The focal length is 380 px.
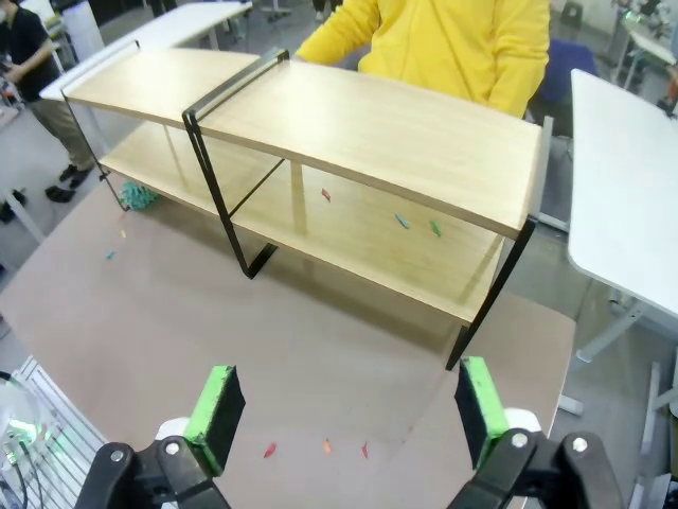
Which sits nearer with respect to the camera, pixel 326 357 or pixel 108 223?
pixel 326 357

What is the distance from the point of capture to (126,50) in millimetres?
642

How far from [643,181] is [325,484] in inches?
41.91

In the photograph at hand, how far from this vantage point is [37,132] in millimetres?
2579

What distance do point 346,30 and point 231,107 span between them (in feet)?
1.49

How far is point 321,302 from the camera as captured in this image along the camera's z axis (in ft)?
2.21

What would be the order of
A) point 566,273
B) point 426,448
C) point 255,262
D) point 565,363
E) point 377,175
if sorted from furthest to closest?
point 566,273
point 255,262
point 565,363
point 426,448
point 377,175

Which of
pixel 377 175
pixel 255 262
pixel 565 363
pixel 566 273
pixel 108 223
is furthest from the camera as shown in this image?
pixel 566 273

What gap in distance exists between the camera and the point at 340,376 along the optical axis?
59.4 cm

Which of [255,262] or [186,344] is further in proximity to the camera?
[255,262]

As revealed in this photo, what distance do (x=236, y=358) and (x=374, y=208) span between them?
1.102 feet

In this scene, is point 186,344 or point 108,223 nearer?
point 186,344

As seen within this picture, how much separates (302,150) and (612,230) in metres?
0.72

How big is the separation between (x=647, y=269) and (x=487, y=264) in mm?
470

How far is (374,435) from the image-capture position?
53.6 cm

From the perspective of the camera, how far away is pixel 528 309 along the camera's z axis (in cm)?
64.7

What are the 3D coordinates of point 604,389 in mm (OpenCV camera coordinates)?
(999, 481, 1145)

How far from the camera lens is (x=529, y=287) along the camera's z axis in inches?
53.23

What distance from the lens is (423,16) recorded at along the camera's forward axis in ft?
2.04

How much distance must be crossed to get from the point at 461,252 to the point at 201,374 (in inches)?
18.09

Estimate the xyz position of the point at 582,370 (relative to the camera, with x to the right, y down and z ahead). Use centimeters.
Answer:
(91.2, 40.8, 120.0)

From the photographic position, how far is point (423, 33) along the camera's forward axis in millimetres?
641

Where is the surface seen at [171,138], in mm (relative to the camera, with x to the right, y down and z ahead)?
(-359, -263, 733)
